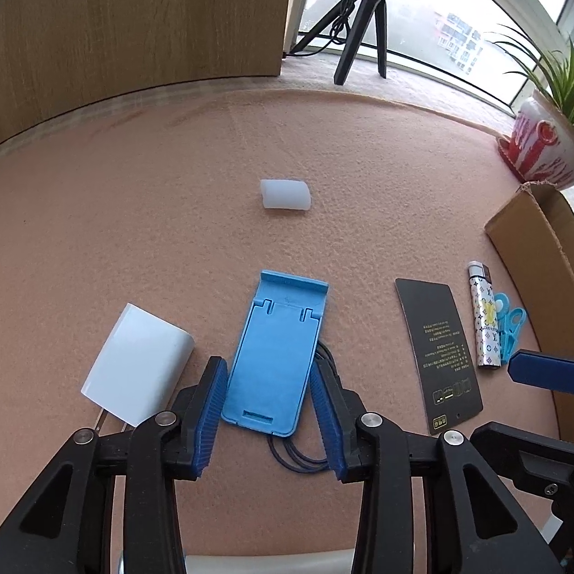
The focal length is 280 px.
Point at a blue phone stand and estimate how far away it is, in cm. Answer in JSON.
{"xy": [278, 350], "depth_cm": 13.2}
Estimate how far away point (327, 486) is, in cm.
11.2
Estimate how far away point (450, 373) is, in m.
0.144
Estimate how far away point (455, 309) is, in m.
0.163
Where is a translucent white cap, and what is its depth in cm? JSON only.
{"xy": [285, 195], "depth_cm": 16.7}
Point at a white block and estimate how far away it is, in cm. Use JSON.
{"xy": [139, 366], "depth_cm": 10.3}
